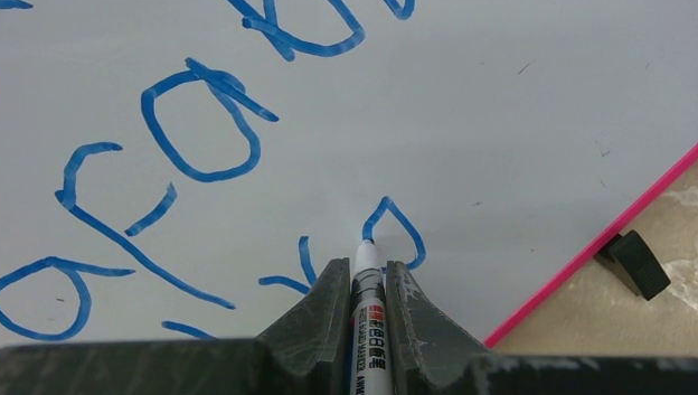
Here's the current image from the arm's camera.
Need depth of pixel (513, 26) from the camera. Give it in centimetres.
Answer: 16.0 centimetres from the camera.
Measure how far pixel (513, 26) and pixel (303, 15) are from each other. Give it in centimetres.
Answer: That's roughly 7.1 centimetres.
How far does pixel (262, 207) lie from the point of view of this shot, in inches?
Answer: Depth: 6.8 inches.
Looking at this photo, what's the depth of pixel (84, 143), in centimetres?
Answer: Roughly 15.6 centimetres.
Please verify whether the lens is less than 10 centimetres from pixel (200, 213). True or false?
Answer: False.
